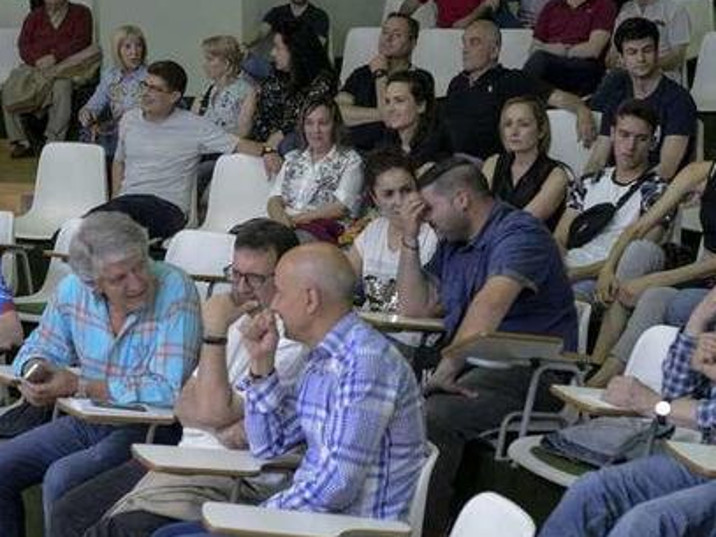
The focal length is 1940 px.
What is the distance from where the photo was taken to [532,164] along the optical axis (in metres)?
7.18

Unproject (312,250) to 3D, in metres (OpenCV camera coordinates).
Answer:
(-0.11, -0.04, 4.55)

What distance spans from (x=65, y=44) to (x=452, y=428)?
21.5 feet

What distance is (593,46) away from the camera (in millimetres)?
9912

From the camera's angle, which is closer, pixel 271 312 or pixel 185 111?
pixel 271 312

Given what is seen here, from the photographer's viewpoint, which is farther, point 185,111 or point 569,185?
point 185,111

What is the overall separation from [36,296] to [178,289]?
2138 mm

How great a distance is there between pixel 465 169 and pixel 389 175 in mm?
311

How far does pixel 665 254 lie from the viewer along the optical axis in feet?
22.7

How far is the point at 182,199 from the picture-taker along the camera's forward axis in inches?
352

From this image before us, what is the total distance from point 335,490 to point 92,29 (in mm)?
7644

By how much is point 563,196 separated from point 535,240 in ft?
4.81

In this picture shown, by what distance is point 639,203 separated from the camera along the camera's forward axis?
712 cm

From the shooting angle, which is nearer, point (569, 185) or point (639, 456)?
point (639, 456)

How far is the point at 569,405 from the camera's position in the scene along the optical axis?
5584 millimetres

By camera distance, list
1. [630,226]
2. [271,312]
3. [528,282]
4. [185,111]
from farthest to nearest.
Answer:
[185,111]
[630,226]
[528,282]
[271,312]

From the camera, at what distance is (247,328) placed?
4.77 m

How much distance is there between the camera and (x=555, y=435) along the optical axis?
5.22 m

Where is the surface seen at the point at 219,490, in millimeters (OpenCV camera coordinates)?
(-349, 557, 4887)

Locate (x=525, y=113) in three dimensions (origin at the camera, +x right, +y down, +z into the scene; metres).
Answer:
(0.61, -0.56, 7.05)

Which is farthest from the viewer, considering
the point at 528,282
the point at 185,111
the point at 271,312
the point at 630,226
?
the point at 185,111

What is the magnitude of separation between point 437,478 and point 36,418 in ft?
4.34

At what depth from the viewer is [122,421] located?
5.28m
